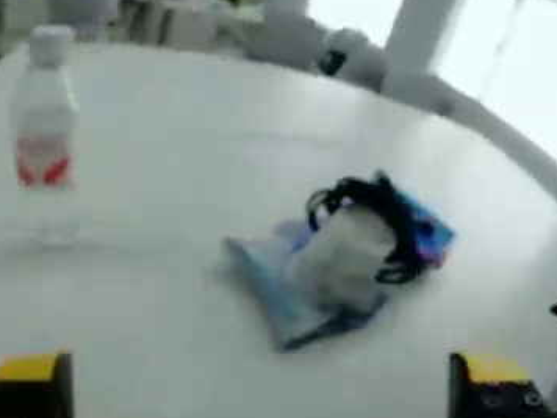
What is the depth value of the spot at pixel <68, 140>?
about 19.7cm

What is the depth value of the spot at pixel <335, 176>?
about 51.9cm

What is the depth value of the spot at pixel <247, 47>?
about 206.4cm

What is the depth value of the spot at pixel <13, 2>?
about 226.5cm

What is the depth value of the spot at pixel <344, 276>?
about 25.5cm

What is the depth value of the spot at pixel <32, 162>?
about 18.5cm

